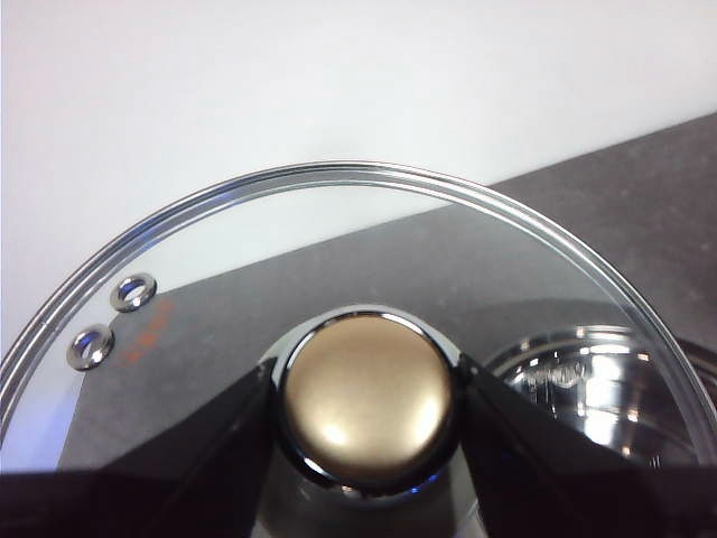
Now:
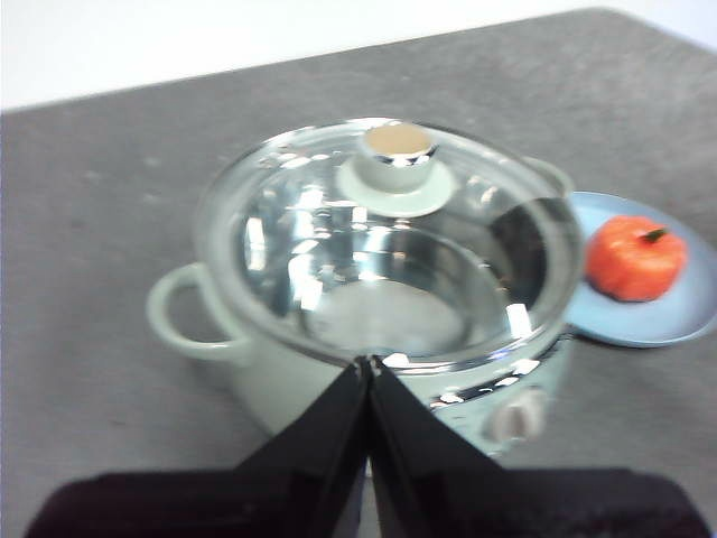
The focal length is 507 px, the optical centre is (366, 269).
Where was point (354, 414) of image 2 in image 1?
on the gripper
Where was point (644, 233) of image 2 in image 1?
out of view
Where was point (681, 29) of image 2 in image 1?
out of view
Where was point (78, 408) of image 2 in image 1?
out of view
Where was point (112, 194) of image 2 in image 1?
hidden
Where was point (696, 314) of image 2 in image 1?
out of view
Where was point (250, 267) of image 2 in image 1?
hidden
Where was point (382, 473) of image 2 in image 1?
on the gripper
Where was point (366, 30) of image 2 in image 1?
[579, 139]
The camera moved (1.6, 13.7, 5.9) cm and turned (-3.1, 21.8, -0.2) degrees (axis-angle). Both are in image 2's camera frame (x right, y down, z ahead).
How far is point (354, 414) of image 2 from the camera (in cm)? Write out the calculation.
Same point in image 1: it moves with the camera, so can't triangulate
Depth by eye ~ 10.1 cm
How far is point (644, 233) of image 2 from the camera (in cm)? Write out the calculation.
Same point in image 1: out of view, so can't triangulate
Depth by eye ~ 44.3 cm
